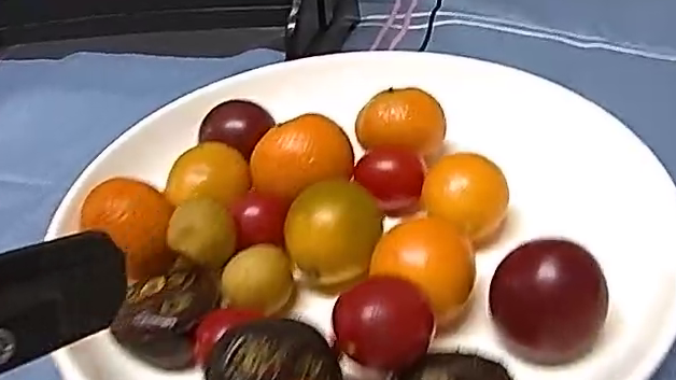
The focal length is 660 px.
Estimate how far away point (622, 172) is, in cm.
27.4
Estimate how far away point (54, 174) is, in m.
0.337
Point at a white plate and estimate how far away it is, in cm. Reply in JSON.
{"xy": [585, 179], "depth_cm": 28.6}
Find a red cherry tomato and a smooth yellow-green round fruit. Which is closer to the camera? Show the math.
Red cherry tomato: at (381, 324), depth ≈ 19.3 cm
Smooth yellow-green round fruit: at (333, 227), depth ≈ 23.8 cm
Depths: 19.3 < 23.8
Answer: red cherry tomato
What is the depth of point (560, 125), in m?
0.305
